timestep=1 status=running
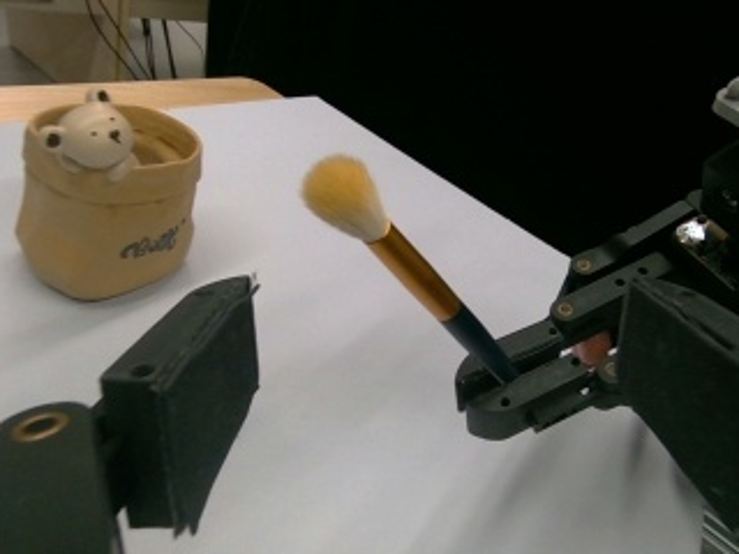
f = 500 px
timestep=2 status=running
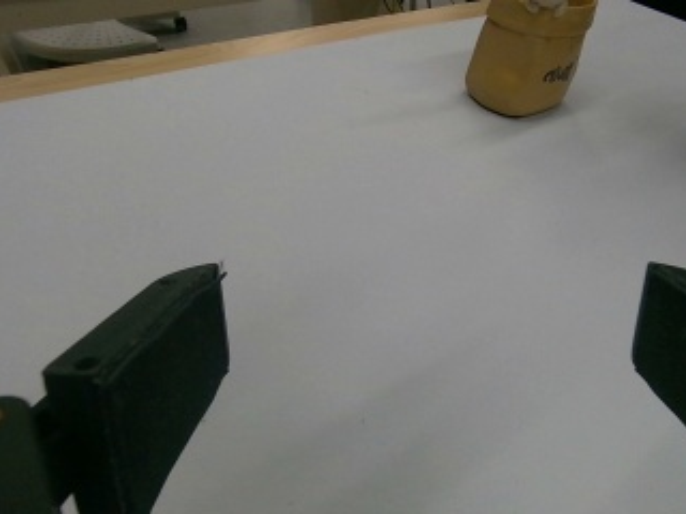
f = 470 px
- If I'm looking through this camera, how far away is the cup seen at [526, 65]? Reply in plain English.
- Maybe 31.3 cm.
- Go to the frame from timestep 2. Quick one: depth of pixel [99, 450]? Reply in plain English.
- It's about 6.1 cm away.
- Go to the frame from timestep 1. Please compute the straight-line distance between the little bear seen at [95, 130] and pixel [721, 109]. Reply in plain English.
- Approximately 22.5 cm.
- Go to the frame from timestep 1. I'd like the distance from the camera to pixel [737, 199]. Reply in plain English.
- Estimated at 15.4 cm.
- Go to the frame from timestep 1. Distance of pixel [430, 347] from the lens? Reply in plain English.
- It's roughly 31.7 cm from the lens.
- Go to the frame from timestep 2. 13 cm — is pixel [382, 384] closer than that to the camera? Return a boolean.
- False
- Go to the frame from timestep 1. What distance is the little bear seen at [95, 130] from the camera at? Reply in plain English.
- Close to 20.5 cm.
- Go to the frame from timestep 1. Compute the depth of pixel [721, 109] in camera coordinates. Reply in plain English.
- The depth is 14.8 cm.
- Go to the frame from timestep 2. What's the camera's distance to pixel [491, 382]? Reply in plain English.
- About 18.6 cm.
